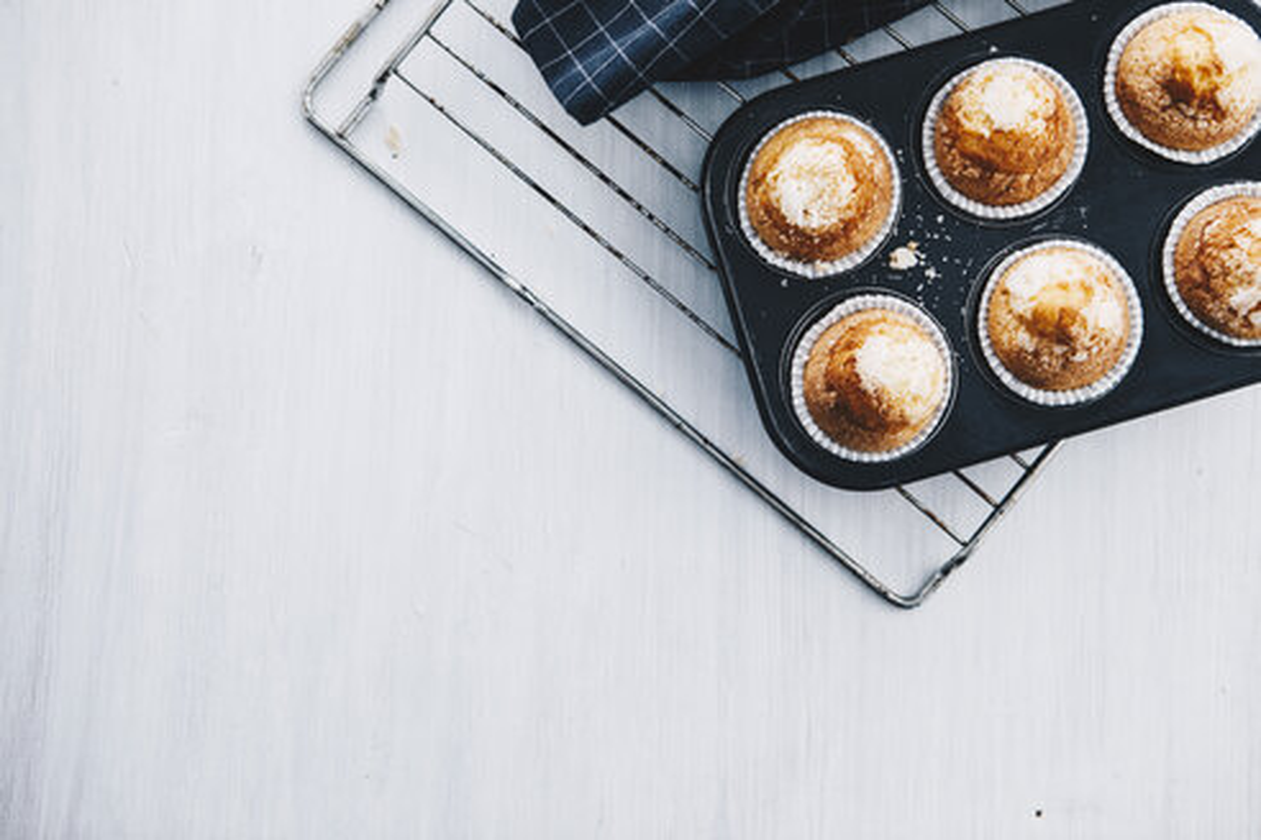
For my lab report, what is the width of the baked muffin in liner at (1070,393)? Approx. 6.9 cm.
Does the white paper baking cup at (849,257) measure less than 10 cm from side to side? Return a boolean. True
What width must the gripper clear to close on the muffin at (821,193)? Approx. 6.8 cm.
